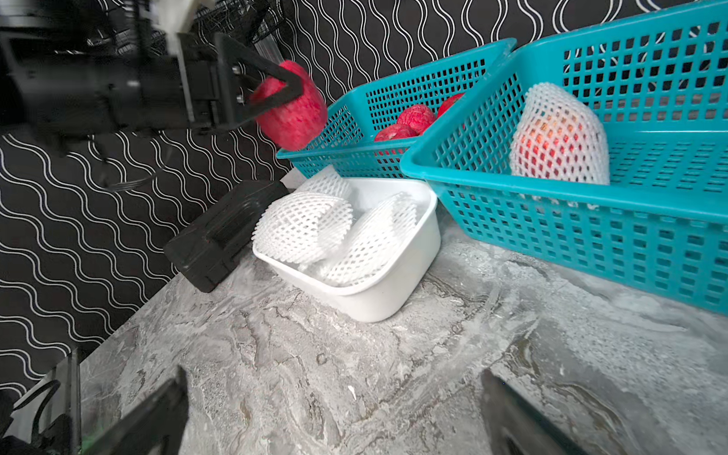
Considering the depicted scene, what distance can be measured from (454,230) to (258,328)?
0.884 feet

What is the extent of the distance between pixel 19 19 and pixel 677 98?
0.576m

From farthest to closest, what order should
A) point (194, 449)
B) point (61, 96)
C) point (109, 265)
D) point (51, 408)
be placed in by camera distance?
1. point (109, 265)
2. point (51, 408)
3. point (194, 449)
4. point (61, 96)

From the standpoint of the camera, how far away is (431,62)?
535 mm

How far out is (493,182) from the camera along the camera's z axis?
0.224 metres

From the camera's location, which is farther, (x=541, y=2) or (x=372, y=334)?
(x=541, y=2)

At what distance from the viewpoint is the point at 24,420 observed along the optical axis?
0.426m

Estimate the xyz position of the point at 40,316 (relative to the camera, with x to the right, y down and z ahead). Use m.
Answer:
(-0.599, 0.154, 0.495)

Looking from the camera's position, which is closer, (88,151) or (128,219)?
(88,151)

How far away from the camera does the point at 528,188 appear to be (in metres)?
0.207

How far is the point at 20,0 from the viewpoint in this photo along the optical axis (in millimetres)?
189

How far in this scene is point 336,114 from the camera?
2.096ft

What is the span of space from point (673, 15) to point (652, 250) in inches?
9.38

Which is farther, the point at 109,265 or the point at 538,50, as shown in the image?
the point at 109,265

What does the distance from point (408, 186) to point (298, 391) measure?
234 mm

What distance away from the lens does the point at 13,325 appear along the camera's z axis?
1.539 feet

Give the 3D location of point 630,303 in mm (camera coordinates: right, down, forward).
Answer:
(193, 52, 238)

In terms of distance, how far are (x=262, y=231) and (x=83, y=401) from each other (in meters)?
0.386

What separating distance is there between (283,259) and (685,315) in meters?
0.336

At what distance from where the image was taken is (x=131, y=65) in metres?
0.236

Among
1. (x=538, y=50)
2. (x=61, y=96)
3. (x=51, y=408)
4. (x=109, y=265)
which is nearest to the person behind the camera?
(x=61, y=96)

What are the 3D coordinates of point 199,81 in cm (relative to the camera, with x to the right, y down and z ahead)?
(-14.5, -12.0, 24.8)

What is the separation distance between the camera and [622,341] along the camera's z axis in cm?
22.1
